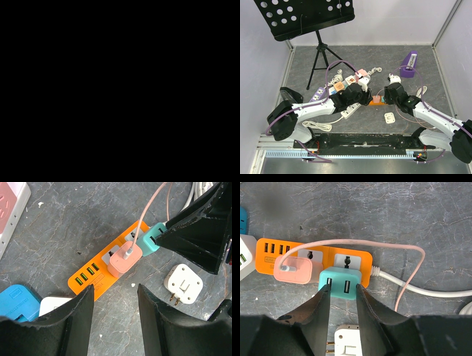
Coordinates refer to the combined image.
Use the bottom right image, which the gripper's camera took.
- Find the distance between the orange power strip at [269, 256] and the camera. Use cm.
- 20.4 centimetres.
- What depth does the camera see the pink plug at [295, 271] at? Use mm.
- 156 millimetres.
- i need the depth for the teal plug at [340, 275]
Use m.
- 0.151 metres.
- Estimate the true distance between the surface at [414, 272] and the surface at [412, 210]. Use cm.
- 8.5 centimetres.
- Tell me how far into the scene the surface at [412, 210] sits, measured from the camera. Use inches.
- 8.6 inches.
